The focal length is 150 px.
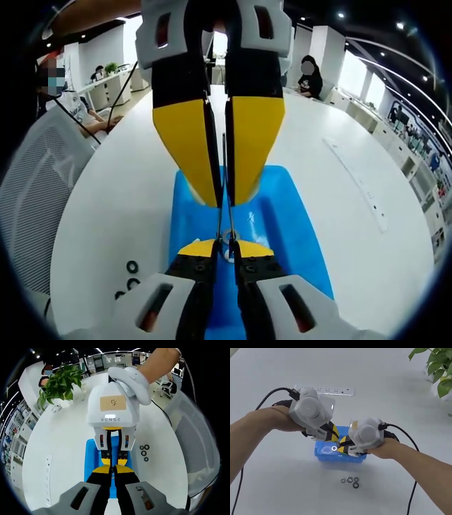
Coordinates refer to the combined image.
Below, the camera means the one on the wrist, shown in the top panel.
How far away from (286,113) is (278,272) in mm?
486

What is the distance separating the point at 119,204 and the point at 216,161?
0.598 feet

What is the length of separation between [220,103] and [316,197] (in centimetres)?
38.7

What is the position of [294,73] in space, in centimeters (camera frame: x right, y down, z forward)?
(167.6, -248.3, 284.1)

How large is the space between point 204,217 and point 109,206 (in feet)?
0.460

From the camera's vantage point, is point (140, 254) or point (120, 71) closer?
point (140, 254)

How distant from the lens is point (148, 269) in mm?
117

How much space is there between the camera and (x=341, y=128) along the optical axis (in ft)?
1.483

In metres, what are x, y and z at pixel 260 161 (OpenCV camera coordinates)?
(0.014, -0.005, 0.059)

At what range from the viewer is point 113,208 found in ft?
0.516

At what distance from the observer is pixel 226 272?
0.410 feet

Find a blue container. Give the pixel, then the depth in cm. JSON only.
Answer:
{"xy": [289, 212], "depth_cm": 14.5}

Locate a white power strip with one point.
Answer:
(356, 180)

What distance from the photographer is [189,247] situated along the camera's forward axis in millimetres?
88

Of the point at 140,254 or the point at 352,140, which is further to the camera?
the point at 352,140

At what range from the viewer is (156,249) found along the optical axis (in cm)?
13.4

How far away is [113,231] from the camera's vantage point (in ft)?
0.446

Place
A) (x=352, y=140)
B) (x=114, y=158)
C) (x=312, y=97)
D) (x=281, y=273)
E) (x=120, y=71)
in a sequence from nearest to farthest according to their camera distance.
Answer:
(x=281, y=273), (x=114, y=158), (x=352, y=140), (x=312, y=97), (x=120, y=71)

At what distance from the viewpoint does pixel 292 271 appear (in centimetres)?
12.0
